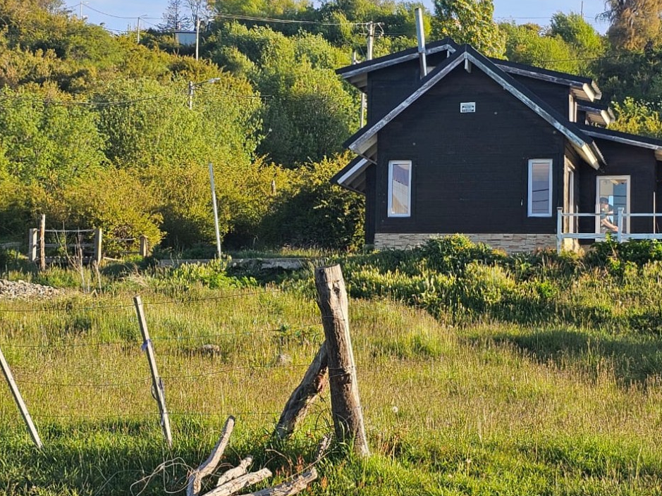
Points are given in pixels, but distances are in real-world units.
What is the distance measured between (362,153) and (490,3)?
111ft

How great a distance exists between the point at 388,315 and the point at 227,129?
40.9 metres

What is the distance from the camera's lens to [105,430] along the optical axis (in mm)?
9729

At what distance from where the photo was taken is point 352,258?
2406cm

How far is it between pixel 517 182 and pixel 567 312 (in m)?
7.74

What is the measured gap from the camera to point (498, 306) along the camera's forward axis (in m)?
19.2

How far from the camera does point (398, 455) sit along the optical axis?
29.0 ft

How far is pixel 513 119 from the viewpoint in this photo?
82.9ft

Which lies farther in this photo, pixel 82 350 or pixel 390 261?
pixel 390 261

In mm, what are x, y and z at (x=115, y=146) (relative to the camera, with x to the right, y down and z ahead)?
(-12472, -5857, 53367)

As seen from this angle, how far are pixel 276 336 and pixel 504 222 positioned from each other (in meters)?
11.9

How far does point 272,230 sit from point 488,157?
14.0 m

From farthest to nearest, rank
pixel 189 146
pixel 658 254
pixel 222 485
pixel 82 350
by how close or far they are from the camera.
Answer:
1. pixel 189 146
2. pixel 658 254
3. pixel 82 350
4. pixel 222 485

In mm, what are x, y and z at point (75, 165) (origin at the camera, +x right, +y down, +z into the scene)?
(-13767, -4426, 49737)

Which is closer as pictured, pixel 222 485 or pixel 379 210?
pixel 222 485

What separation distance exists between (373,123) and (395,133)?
733 mm

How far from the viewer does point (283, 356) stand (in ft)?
44.5

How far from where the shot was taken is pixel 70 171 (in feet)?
161

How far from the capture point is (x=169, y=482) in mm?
8385

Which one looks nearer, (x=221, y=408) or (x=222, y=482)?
(x=222, y=482)

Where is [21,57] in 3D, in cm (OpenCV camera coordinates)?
(-2593, -1599, 7743)

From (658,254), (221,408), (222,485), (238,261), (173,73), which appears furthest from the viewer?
(173,73)

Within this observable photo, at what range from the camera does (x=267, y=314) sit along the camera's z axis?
57.5 ft
